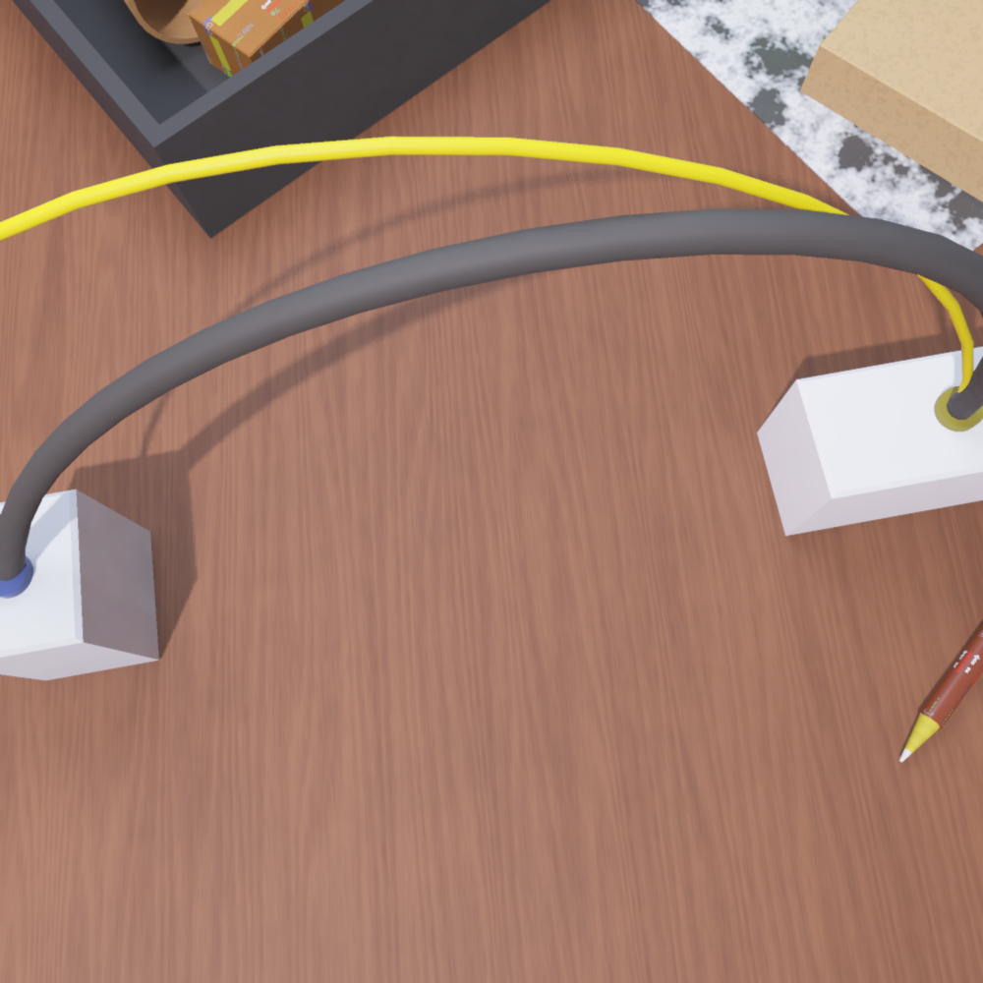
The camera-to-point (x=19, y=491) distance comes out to two hundred ninety-nine millimetres.
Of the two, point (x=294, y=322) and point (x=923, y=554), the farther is point (x=923, y=554).
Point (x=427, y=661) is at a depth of four hundred eight millimetres.
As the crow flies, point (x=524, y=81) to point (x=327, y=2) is one hundred fourteen millimetres.
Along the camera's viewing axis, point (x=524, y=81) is four hundred ninety-five millimetres out.
